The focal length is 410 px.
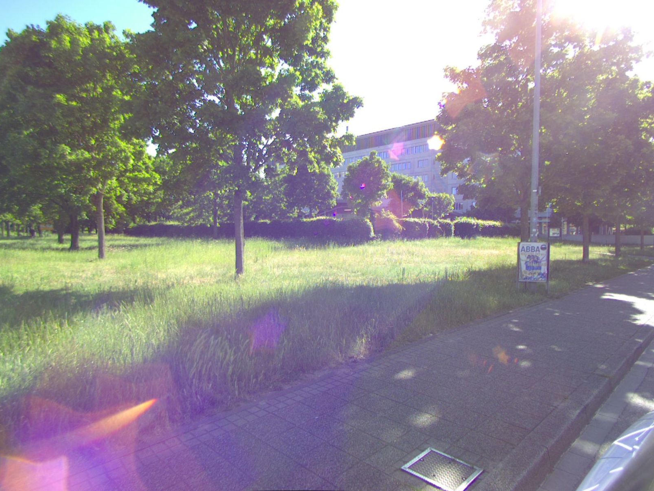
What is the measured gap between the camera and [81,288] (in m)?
8.81

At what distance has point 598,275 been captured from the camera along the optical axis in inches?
541

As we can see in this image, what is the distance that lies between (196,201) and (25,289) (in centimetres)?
2335

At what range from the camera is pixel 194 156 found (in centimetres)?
1196

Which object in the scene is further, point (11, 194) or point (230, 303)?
point (11, 194)

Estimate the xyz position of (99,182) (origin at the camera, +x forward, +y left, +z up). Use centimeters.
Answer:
(1683, 977, 261)

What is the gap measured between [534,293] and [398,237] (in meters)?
25.9

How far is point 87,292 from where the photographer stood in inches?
329

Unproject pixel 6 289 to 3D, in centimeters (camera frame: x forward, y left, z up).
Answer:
(822, 680, -90)

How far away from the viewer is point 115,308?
649cm

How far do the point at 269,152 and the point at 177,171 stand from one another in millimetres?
2916

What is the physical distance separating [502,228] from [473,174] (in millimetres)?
38687

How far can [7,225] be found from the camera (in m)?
67.2

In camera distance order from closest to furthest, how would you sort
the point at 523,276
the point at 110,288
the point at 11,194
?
the point at 110,288 < the point at 523,276 < the point at 11,194

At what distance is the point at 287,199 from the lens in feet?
135

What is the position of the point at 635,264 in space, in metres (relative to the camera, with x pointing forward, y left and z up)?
(19.17, -13.82, -0.82)

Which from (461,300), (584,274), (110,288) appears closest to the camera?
(461,300)

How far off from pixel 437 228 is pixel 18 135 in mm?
33767

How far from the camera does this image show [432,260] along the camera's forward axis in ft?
65.9

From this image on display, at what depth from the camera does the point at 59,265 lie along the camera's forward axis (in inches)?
521

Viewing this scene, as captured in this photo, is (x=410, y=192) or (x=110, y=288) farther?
(x=410, y=192)

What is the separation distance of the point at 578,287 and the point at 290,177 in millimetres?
31926

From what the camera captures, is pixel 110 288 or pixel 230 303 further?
pixel 110 288
